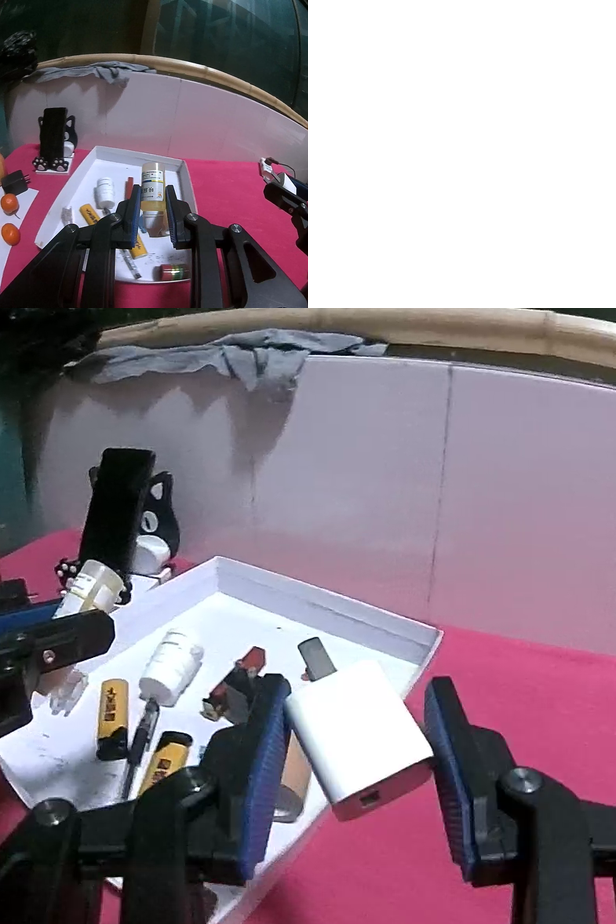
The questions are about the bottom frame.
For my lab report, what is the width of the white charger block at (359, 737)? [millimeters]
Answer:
24 millimeters.
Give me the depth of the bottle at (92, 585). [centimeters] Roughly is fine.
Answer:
18 centimeters.
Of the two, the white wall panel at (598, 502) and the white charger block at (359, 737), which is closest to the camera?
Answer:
The white charger block.
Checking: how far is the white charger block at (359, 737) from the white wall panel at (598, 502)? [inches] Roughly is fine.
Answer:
14 inches.
